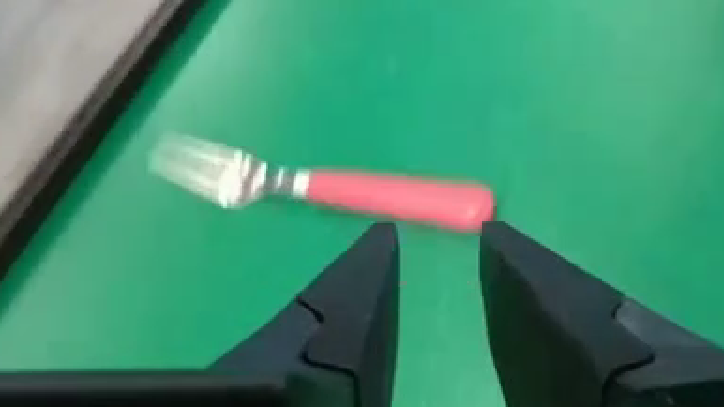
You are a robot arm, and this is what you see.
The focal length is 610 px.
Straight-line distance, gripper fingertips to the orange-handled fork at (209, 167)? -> Roughly 27.8 cm.
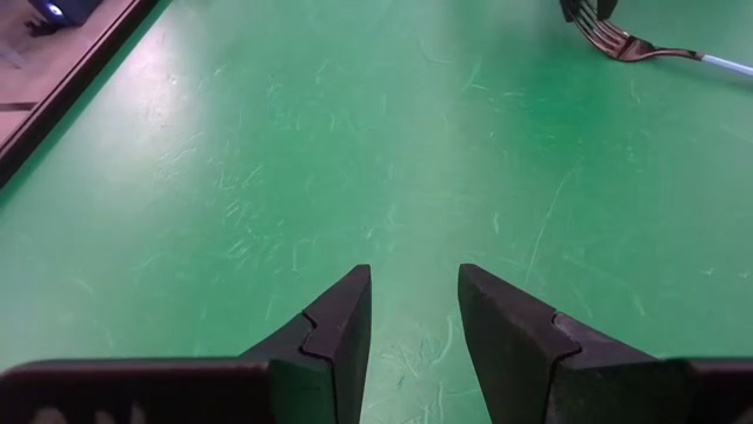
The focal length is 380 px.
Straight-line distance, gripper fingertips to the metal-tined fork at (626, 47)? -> Roughly 26.7 cm.
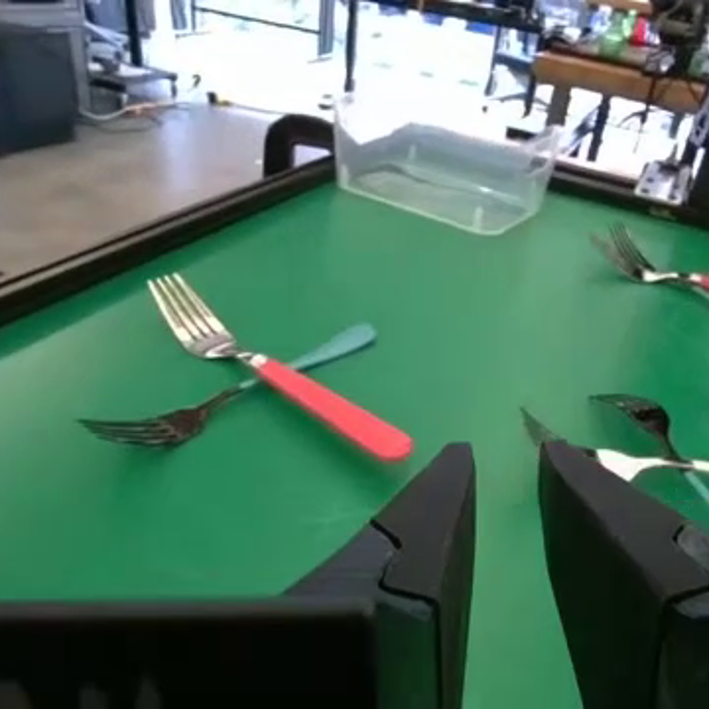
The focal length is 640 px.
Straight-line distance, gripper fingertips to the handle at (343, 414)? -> Roughly 20.1 cm.
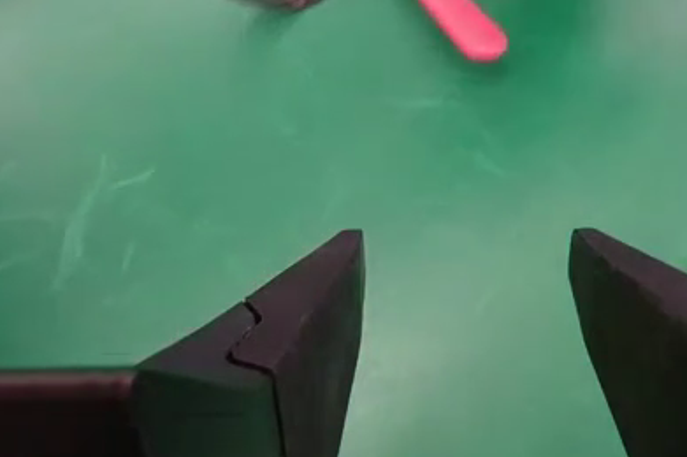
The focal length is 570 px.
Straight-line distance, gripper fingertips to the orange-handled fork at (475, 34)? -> Roughly 16.9 cm.
